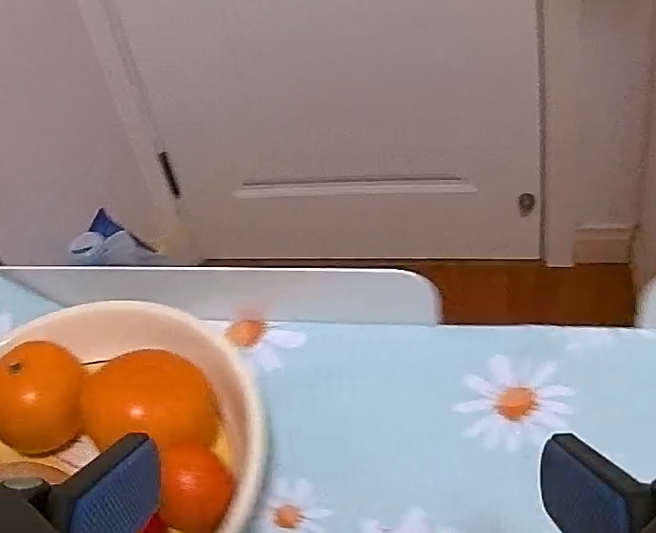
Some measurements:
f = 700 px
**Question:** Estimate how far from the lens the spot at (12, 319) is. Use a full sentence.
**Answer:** The distance from the camera to the spot at (12, 319) is 39.5 cm.

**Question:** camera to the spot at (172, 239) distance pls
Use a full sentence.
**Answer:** The camera sees the spot at (172, 239) at a depth of 158.2 cm.

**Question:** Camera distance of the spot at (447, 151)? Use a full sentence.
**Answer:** The range from the camera to the spot at (447, 151) is 132.4 cm.

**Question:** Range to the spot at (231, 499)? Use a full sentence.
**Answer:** The spot at (231, 499) appears at a camera distance of 27.5 cm.

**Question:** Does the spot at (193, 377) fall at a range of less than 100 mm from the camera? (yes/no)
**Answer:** No.

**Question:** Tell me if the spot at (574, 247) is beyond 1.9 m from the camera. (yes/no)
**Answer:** No.

